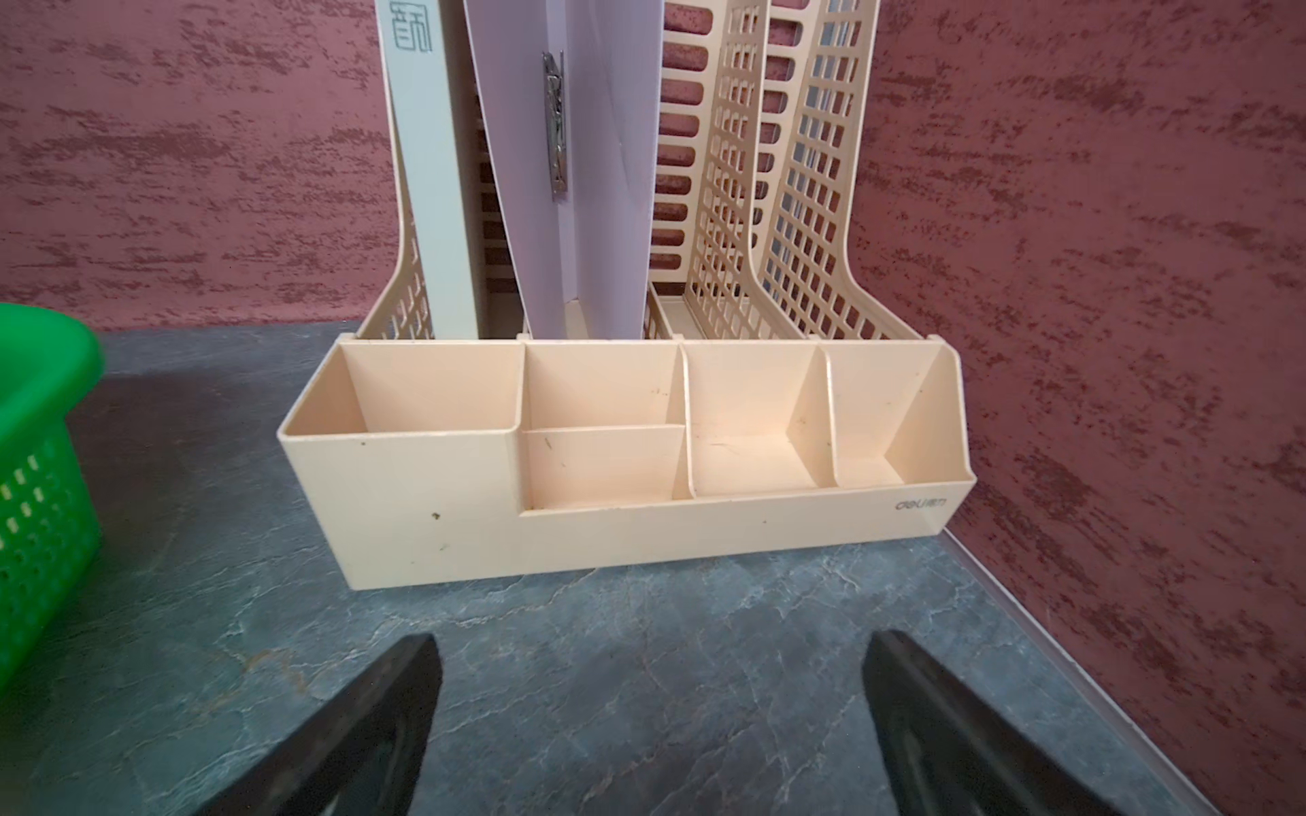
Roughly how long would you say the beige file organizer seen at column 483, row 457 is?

12.7 in

